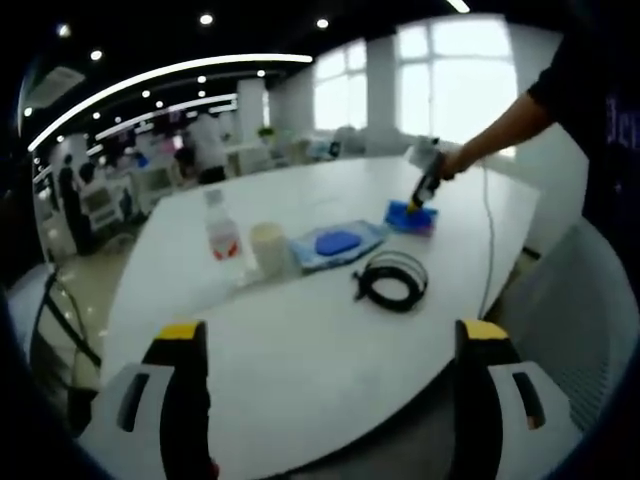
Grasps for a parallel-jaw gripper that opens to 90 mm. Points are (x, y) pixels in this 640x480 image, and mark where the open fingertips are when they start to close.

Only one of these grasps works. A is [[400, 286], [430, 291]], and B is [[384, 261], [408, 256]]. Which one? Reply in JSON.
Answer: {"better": "A", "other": "finger_hits_object"}

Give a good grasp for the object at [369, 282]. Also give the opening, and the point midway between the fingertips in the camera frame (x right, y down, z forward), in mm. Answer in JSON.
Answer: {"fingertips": [[390, 285], [402, 266]], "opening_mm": 62, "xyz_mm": [124, 74, 365]}

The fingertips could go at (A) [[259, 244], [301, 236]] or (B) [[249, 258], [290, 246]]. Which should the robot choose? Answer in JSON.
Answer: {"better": "B", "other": "finger_hits_object"}

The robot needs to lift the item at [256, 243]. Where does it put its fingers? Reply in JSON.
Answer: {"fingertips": [[246, 249], [290, 241]]}

